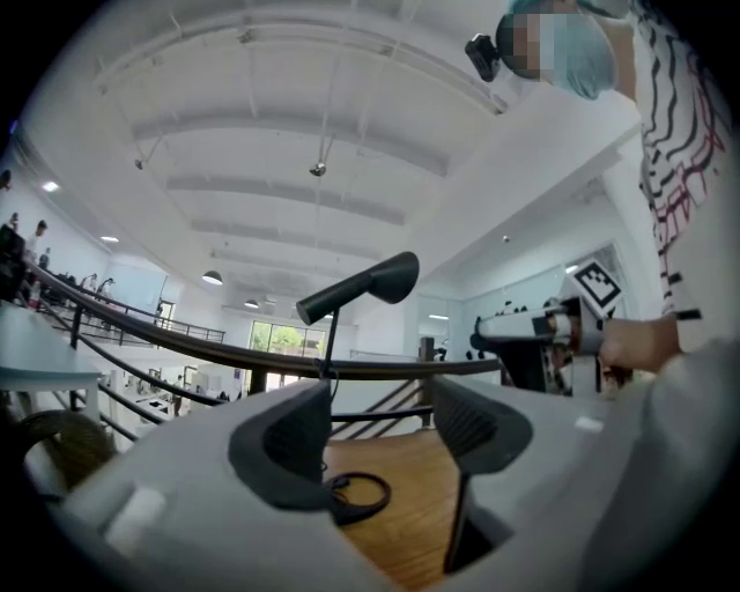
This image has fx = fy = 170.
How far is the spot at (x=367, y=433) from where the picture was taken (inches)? About 76.0 inches from the camera.
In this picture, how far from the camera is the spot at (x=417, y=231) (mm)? Somewhere near 3346 millimeters.
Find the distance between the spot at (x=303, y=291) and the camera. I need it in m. 6.693 meters, roughly.
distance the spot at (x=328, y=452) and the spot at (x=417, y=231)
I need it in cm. Close to 354.2 centimeters.
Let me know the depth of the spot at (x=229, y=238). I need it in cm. 397.3 centimeters from the camera.
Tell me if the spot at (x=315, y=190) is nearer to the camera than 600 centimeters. yes
